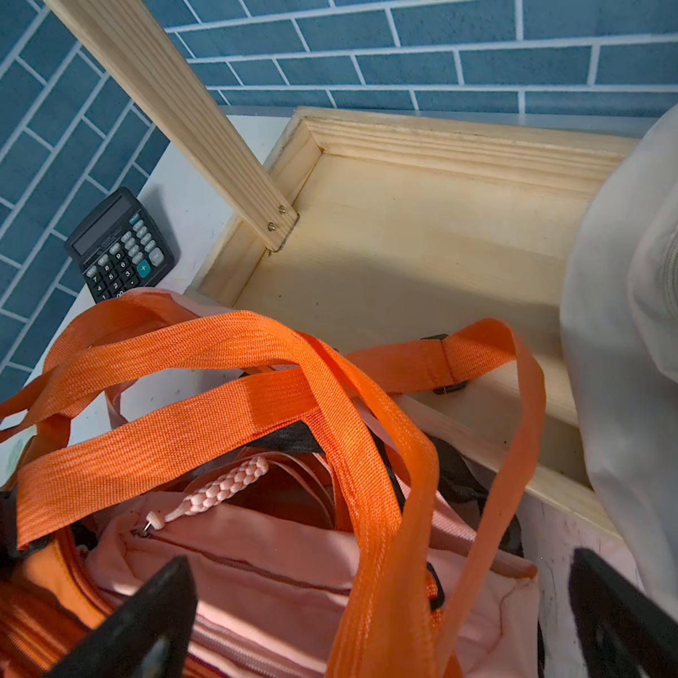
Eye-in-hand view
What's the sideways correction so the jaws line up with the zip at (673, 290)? Right: 16 cm
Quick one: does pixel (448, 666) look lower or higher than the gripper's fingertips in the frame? Lower
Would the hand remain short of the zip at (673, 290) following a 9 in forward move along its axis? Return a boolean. False
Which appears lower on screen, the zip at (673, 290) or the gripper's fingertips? The gripper's fingertips
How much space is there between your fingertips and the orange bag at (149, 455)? 16 cm
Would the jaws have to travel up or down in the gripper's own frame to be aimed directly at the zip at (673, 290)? Up
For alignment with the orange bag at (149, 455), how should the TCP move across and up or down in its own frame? Left: 12 cm, then down: 5 cm
